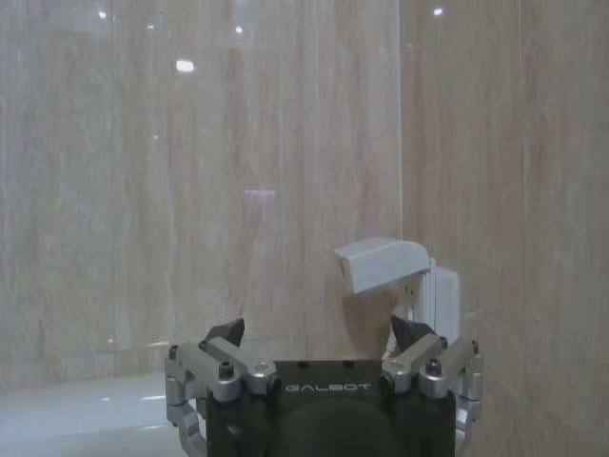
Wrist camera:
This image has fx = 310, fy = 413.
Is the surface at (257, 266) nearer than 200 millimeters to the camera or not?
no
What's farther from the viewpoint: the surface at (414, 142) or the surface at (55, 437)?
the surface at (414, 142)
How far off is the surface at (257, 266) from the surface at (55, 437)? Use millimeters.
251 millimeters
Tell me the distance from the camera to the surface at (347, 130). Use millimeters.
483 millimeters
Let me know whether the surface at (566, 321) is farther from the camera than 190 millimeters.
yes
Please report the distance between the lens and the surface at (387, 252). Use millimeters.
391 millimeters
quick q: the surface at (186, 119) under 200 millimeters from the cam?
no
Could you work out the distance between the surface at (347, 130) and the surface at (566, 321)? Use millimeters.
325 millimeters
